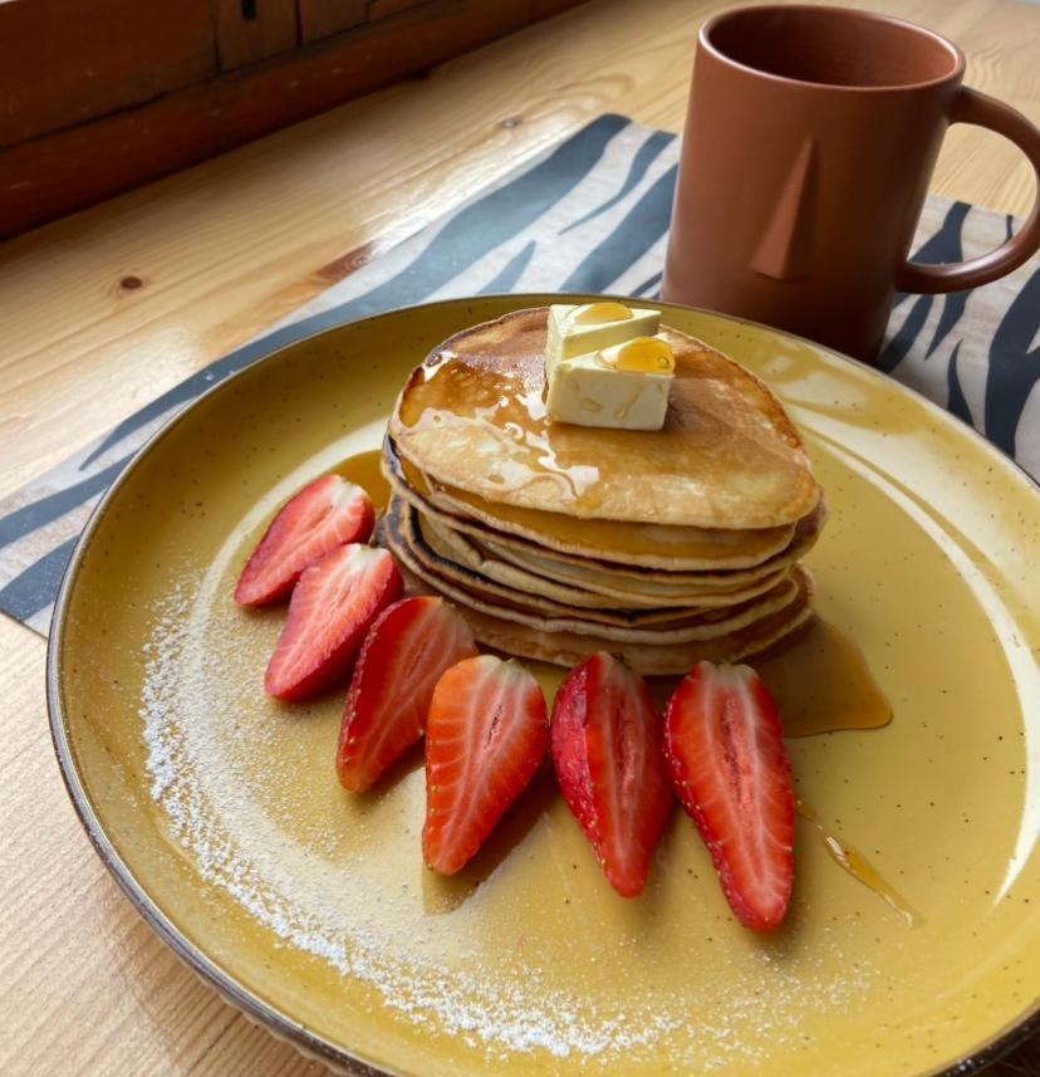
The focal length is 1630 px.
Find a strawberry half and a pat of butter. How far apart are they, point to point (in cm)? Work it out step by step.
Strawberry half: at (735, 786), depth ≈ 35.6 cm
Pat of butter: at (614, 386), depth ≈ 38.2 cm
Offset across the image ≈ 9.3 cm
Depth offset = 38.2 − 35.6 = 2.6 cm
Total distance = √(offset across the image² + depth offset²) = √(9.3² + 2.6²) = 9.7 cm
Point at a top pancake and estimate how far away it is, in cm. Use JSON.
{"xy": [594, 465], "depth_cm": 38.0}
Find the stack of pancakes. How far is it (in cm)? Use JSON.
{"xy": [601, 508], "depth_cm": 37.2}
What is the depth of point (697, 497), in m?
0.376
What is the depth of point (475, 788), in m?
0.352
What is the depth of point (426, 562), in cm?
41.0
